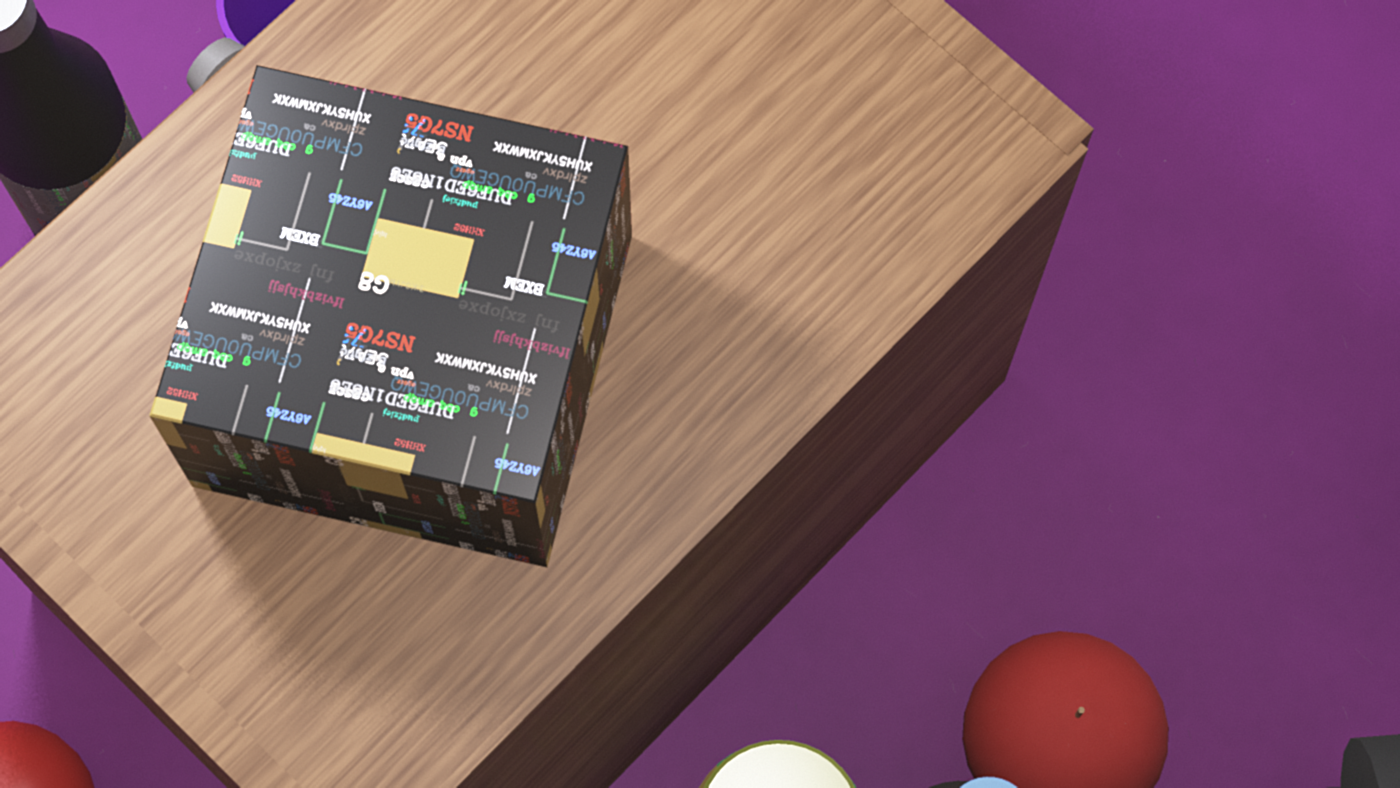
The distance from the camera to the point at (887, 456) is 113 cm.
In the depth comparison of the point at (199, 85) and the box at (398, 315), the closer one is the box at (398, 315).
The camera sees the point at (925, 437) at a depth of 117 cm.
